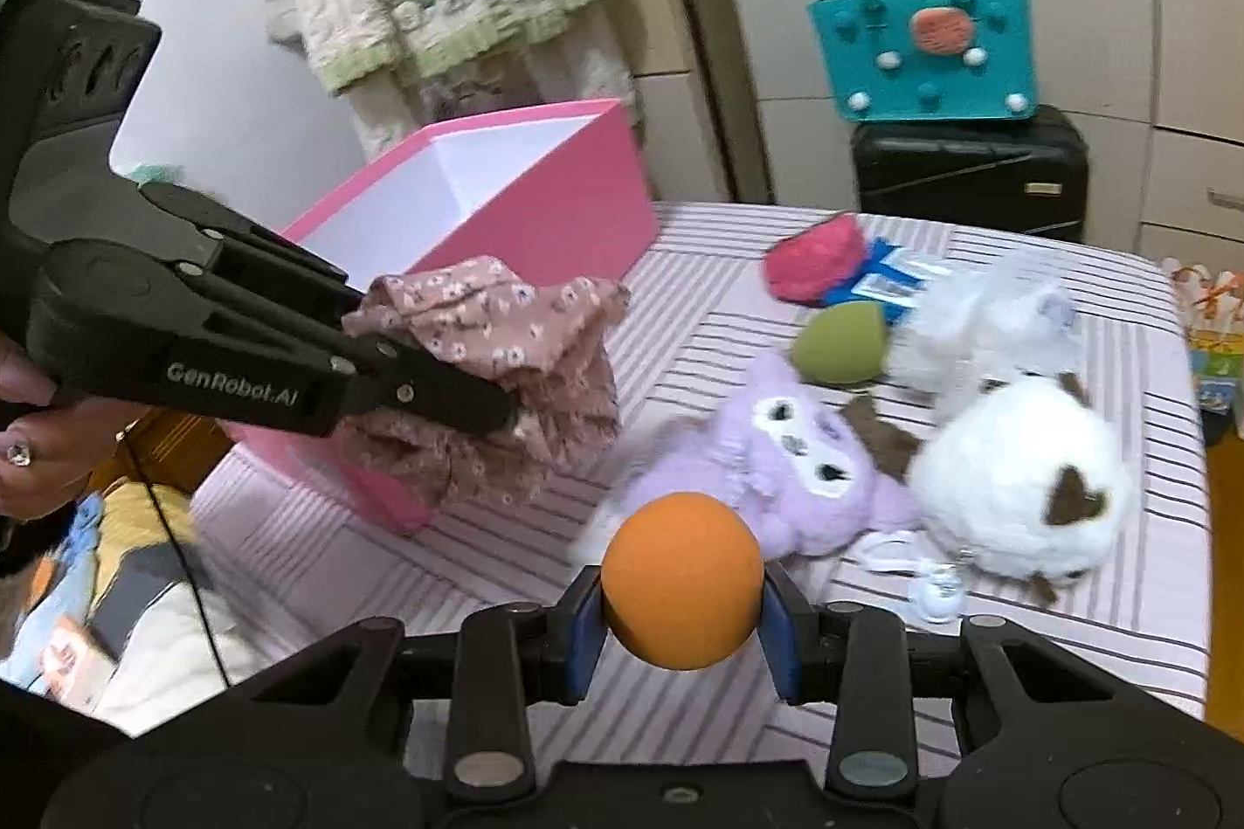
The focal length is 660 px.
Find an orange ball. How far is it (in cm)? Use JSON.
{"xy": [682, 569], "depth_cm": 12.7}
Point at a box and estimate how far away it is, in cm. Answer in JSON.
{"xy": [542, 190], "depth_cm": 34.4}
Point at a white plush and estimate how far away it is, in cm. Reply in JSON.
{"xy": [984, 482], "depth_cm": 19.6}
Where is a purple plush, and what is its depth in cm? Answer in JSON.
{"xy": [775, 454], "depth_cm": 24.4}
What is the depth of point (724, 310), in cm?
38.5
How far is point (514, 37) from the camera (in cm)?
95.5
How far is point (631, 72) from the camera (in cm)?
122.8
